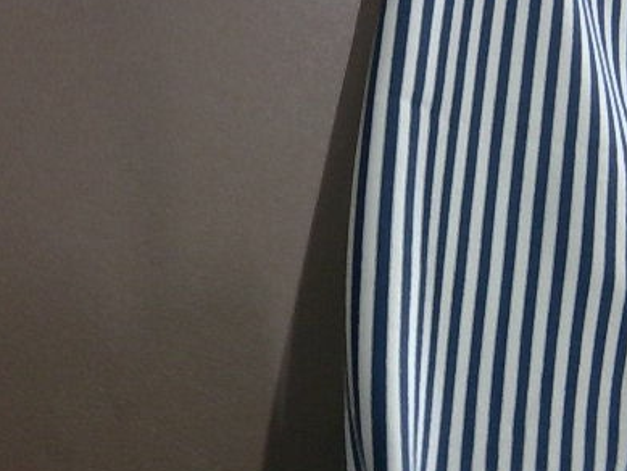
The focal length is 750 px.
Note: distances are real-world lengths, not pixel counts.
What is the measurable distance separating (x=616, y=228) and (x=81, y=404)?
139 mm

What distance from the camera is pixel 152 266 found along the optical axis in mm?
165

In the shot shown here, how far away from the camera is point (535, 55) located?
0.636 feet

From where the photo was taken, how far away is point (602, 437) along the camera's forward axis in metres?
0.198

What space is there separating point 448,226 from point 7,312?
0.336ft

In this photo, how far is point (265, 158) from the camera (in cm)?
17.6

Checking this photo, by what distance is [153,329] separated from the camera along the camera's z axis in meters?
0.165

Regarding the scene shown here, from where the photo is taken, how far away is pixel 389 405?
0.159 meters

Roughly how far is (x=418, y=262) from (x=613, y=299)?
0.186 feet

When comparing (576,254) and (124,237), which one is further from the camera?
(576,254)

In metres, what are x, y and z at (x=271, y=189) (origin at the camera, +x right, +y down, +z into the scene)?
(-0.010, -0.011, 0.176)

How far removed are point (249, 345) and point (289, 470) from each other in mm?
30

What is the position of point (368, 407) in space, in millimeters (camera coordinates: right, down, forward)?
(12, 36, 159)

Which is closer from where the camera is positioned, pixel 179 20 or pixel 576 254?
pixel 179 20

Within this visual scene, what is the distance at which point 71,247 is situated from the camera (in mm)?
159

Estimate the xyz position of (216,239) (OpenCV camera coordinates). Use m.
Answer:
(-0.022, 0.001, 0.171)

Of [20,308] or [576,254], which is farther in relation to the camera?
[576,254]

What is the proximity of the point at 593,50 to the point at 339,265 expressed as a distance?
0.305 feet

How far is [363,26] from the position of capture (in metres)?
0.186

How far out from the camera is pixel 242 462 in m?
0.171

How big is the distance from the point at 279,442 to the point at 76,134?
3.22 inches
